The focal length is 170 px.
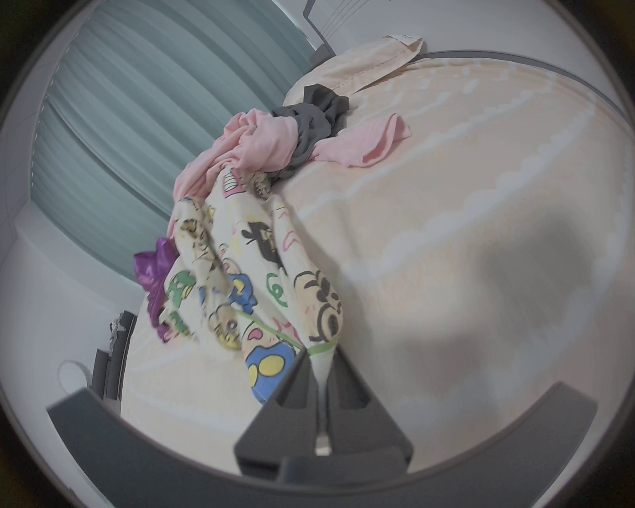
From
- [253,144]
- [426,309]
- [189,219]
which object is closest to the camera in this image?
[426,309]

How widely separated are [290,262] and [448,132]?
0.175 m

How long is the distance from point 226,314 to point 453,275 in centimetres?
14.5

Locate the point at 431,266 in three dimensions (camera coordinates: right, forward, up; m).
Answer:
(0.056, 0.074, -0.006)

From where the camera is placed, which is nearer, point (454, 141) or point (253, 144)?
point (454, 141)

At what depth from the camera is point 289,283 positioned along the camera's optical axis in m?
0.096

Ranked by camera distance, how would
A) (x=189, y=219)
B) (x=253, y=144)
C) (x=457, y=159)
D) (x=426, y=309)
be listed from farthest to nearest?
(x=253, y=144) > (x=189, y=219) > (x=457, y=159) > (x=426, y=309)

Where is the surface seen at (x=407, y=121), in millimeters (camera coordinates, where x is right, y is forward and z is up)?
(103, 149, 149)

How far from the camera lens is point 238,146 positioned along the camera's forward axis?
190 millimetres

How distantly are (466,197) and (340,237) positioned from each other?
85 mm

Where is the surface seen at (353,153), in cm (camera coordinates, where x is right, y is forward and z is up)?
(3.7, 15.5, 10.1)

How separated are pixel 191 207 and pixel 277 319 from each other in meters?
0.168

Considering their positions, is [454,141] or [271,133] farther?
[271,133]

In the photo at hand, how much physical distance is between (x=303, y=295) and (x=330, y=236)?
5.4 cm

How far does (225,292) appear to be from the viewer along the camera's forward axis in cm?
12.9

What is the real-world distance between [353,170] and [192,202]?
0.605 feet

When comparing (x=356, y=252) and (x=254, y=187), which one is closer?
(x=356, y=252)

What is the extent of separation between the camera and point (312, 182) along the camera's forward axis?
0.599 ft

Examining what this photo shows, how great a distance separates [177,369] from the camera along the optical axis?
0.531ft

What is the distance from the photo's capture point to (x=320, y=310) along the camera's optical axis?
0.078 metres

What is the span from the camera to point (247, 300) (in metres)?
0.106

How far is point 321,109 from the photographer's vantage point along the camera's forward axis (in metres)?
0.236

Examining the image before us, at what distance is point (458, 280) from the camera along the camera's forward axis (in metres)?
0.063
